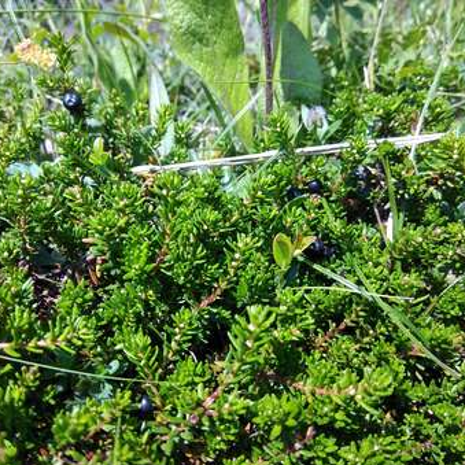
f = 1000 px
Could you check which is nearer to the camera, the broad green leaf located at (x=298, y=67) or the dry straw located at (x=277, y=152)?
In this photo, of the broad green leaf located at (x=298, y=67) and the dry straw located at (x=277, y=152), the one closer to the camera is the dry straw.

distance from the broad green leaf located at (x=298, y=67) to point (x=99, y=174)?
The straight-line distance between the broad green leaf located at (x=298, y=67) and point (x=99, y=174) is 12.9 centimetres.

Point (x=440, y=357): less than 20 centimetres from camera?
no

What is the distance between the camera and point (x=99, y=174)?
The range from the camera to point (x=99, y=174) is 39.3 centimetres.

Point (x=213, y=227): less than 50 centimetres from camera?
yes

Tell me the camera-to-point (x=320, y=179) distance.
The distance between the lens and point (x=320, y=179) is 40.4 centimetres.

